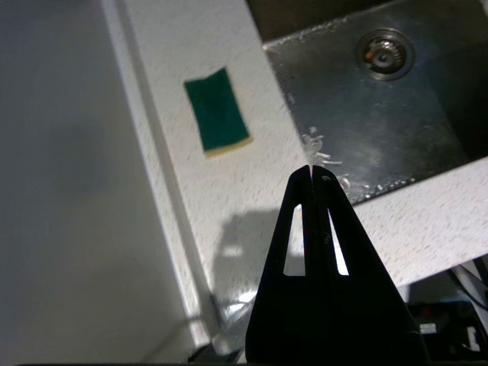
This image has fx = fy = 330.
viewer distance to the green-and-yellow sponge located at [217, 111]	41 centimetres
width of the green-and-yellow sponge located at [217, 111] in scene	6 centimetres
